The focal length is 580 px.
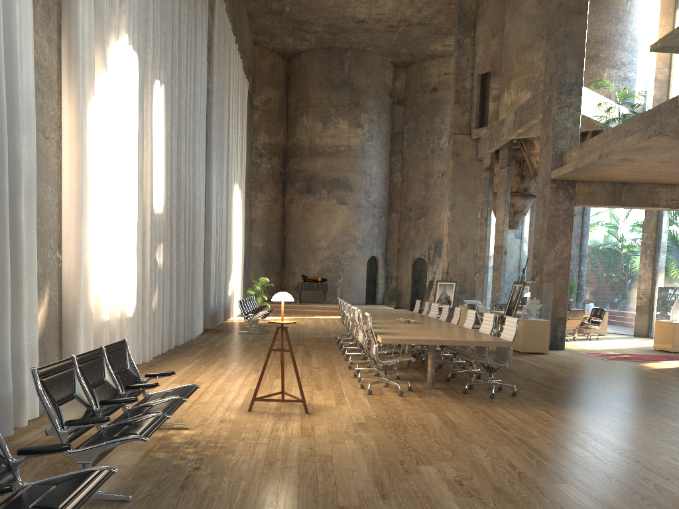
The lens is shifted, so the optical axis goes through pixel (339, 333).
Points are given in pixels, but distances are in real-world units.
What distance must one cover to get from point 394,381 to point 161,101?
587cm

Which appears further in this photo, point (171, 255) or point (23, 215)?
point (171, 255)

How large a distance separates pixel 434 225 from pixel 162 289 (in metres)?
18.9

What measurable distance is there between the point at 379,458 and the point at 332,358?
6.03 m

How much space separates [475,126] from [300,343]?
36.5 ft

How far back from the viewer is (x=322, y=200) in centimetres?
2615

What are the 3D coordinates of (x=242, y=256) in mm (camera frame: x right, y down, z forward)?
(-3569, -2834, 21411)

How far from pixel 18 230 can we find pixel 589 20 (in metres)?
16.0

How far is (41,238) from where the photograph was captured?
5.68 m

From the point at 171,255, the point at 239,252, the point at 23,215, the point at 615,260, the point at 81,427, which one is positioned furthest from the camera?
the point at 615,260

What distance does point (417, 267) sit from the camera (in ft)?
90.3

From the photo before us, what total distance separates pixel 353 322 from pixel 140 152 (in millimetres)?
4244

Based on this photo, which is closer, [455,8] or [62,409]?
[62,409]

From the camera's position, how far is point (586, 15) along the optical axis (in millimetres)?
12798

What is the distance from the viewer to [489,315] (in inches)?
339

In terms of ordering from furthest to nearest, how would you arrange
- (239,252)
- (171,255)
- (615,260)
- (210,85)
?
(615,260) > (239,252) > (210,85) > (171,255)

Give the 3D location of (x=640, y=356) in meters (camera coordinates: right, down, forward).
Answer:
(6.48, 0.51, 12.56)

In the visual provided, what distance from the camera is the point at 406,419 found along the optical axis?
6.13m

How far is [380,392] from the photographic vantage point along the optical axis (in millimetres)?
7584

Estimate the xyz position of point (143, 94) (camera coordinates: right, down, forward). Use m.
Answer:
(-2.82, -3.44, 8.38)

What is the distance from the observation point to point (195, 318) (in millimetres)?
12945

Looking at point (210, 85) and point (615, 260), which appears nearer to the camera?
point (210, 85)

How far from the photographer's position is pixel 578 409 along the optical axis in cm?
694
